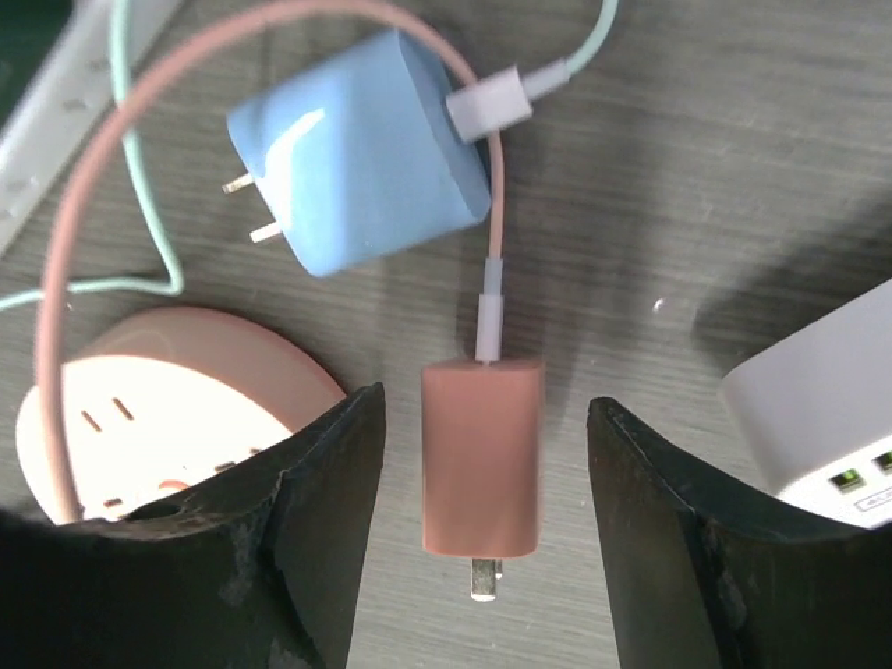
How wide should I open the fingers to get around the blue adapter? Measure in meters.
~0.04 m
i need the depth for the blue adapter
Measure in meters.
~0.13 m
